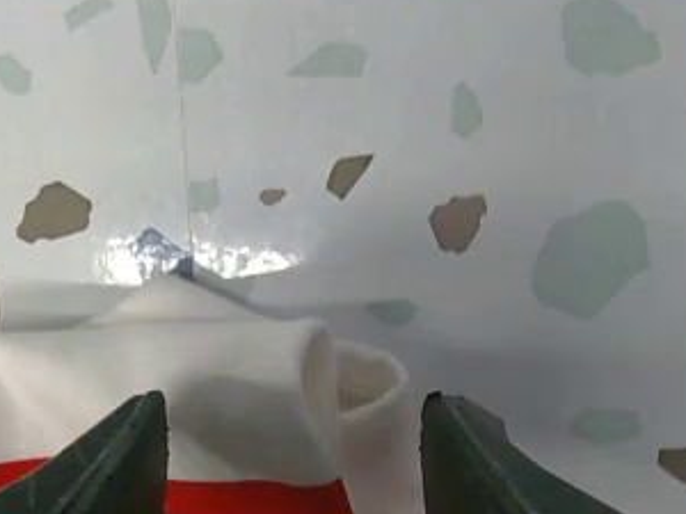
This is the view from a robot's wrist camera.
How long would a straight line from the point at (680,428) to the point at (435,334) be (millimetres)? Digits only.

43

the camera and the point at (463,266) less than 70 millimeters apart?

no

the camera and the point at (680,428) more than 60 millimeters apart?

yes

Depth reading at the point at (563,19) (millimetres)? Digits only.

140

Please estimate how far the point at (563,19) lies from the point at (337,352). Measure in millimetres. Digits only.

68

Find the distance between the point at (337,352) and the camera. Measure in millimetres. Digits only.

165

Please report the distance between the lens and the point at (435,334). Measure in millimetres. Digits only.

160

